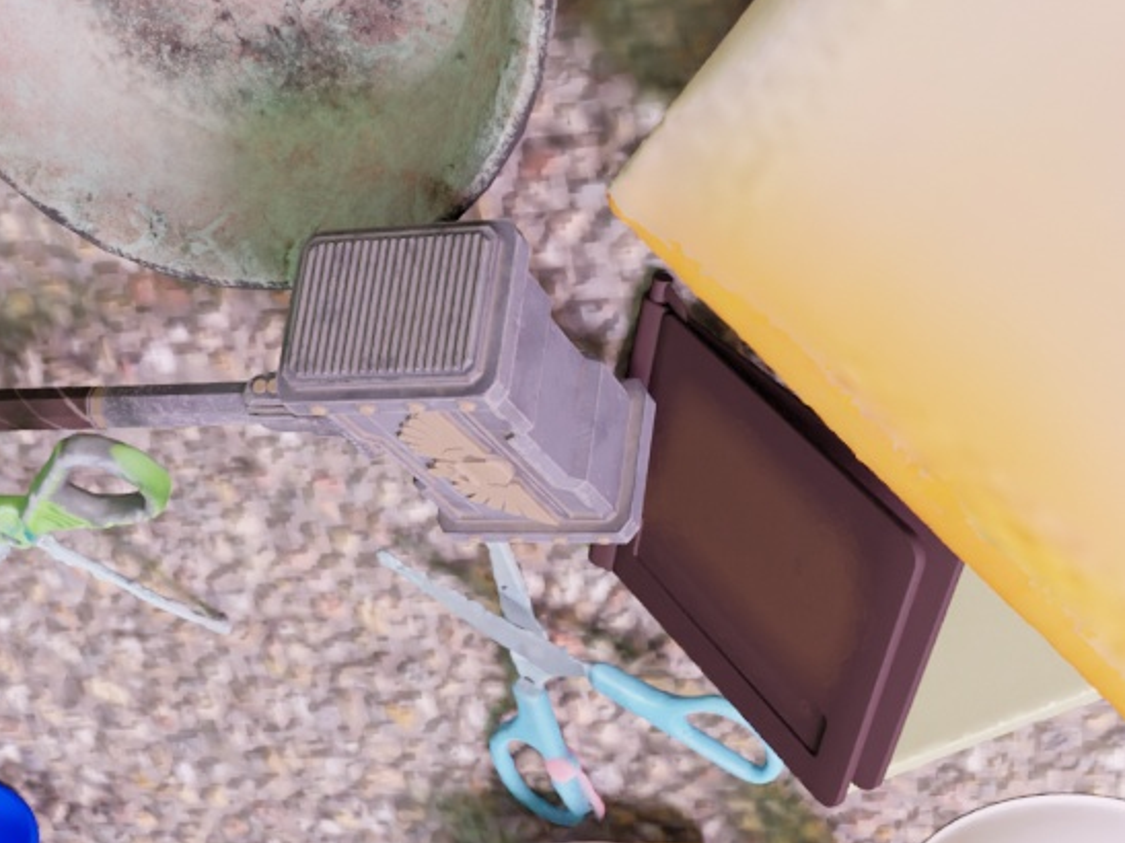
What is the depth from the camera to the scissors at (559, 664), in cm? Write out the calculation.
Edges: (380, 551), (784, 771)
True span across the view ~ 13.4 cm
Apparent span = sqrt((784 - 380)**2 + (771 - 551)**2) = 460 px
Focal length ~ 1890 px
Depth = focal length * true span / apparent span = 1890 * 13.4 / 460 = 55.1 cm
